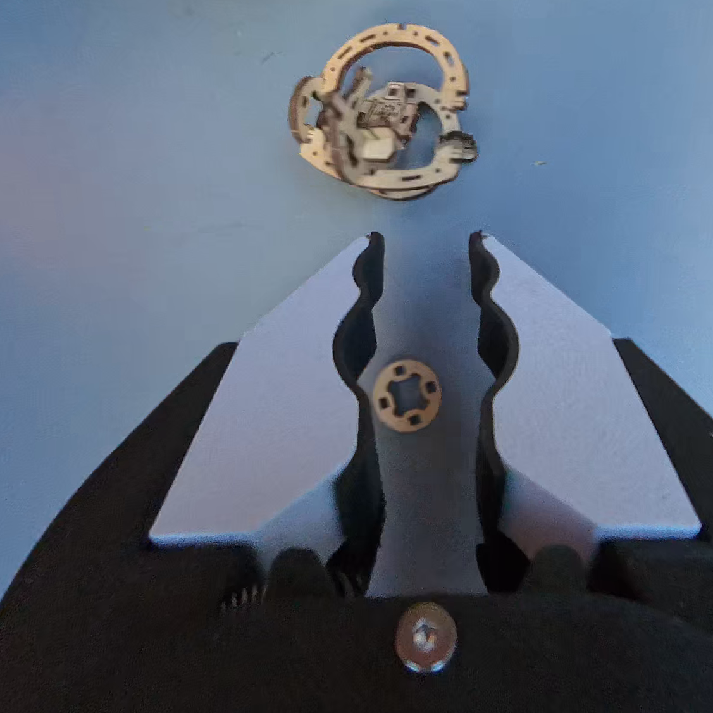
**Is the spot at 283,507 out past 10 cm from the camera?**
No

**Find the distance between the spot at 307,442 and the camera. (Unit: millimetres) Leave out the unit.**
80

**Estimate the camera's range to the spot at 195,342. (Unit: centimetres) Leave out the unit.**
19.1

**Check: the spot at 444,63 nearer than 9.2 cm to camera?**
No

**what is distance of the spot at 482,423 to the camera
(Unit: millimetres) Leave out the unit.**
78

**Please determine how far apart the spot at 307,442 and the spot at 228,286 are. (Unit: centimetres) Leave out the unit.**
12.1

